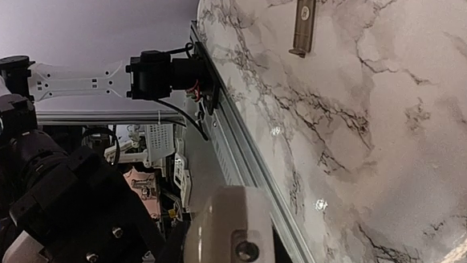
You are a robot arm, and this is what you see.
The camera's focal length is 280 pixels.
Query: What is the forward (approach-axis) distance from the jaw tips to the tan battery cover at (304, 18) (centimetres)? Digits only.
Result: 15.1
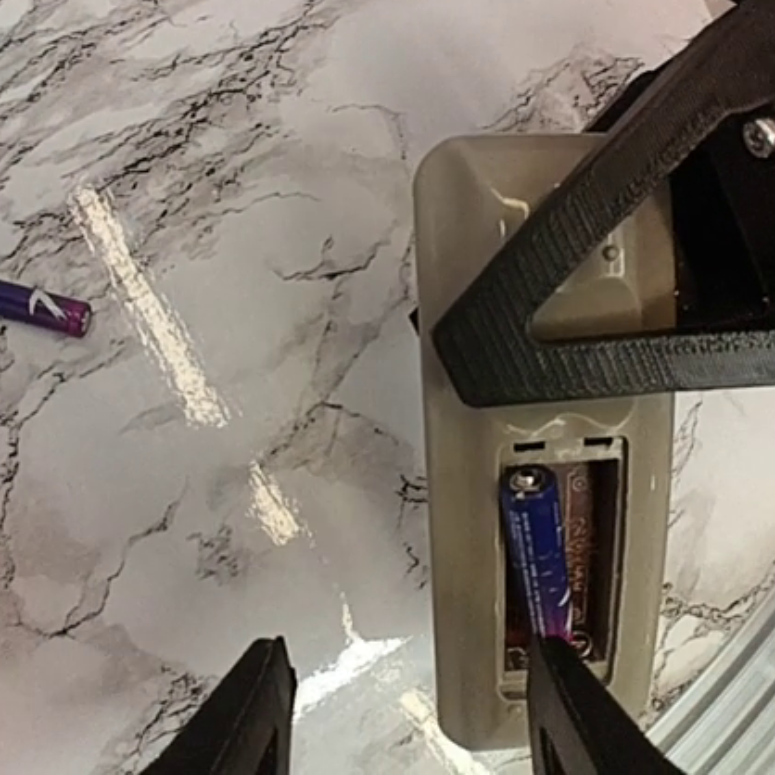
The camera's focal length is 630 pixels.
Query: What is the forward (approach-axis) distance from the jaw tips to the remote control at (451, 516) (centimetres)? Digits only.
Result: 2.6
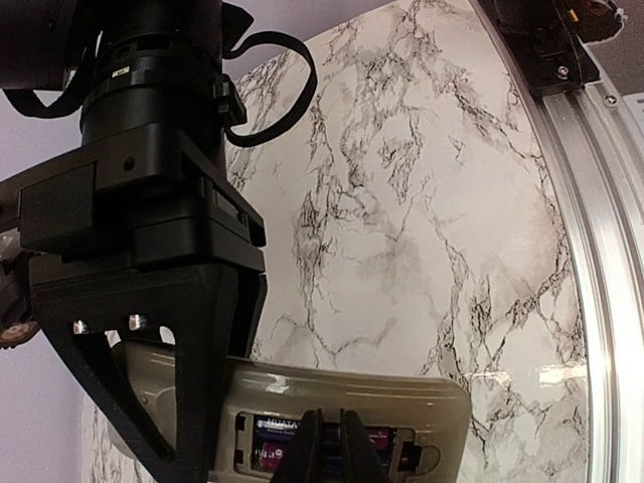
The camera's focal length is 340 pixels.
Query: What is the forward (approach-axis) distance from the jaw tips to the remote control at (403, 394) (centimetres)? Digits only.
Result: 0.6
